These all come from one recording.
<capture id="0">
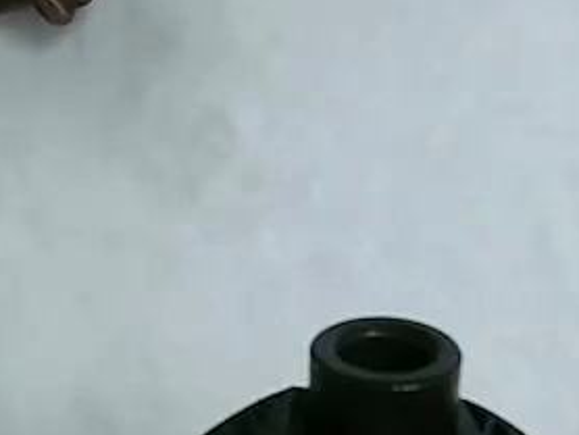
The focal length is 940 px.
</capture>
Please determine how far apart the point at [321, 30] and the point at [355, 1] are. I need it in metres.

Best guess: 0.010 m.

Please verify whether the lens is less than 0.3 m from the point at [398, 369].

Yes.

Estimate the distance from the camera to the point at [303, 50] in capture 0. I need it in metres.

Its depth is about 0.222 m.

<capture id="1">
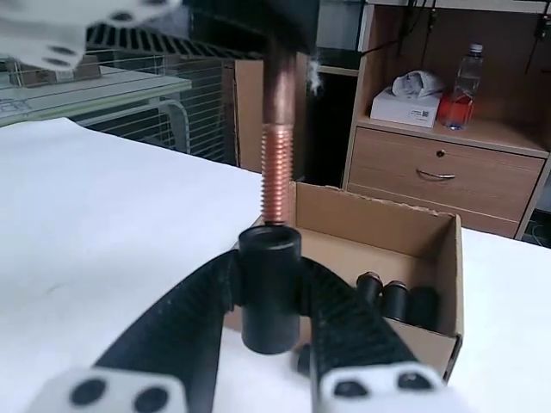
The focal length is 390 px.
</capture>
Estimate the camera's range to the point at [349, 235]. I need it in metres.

Depth: 0.384 m.

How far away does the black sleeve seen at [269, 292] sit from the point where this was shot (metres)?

It's about 0.127 m away.

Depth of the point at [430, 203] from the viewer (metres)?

I'd say 1.115 m.

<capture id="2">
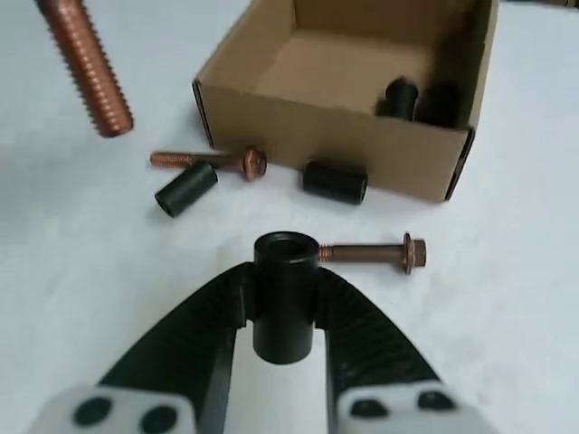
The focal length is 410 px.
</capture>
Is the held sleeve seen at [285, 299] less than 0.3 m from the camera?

Yes.

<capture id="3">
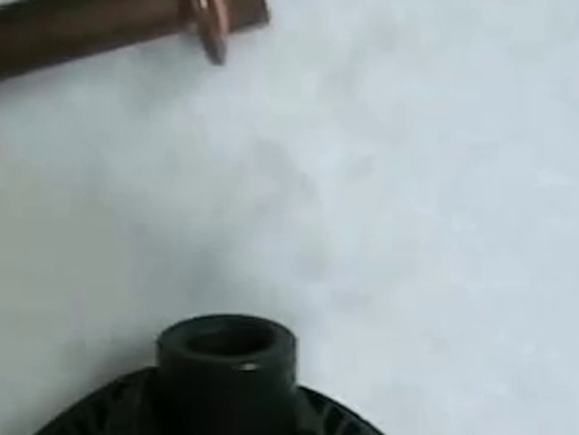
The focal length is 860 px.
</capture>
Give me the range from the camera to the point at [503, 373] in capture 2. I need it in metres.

Its depth is about 0.178 m.

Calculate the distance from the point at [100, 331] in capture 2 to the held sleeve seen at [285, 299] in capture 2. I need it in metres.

They're about 0.122 m apart.

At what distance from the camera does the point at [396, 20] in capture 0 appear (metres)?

It's roughly 0.218 m from the lens.

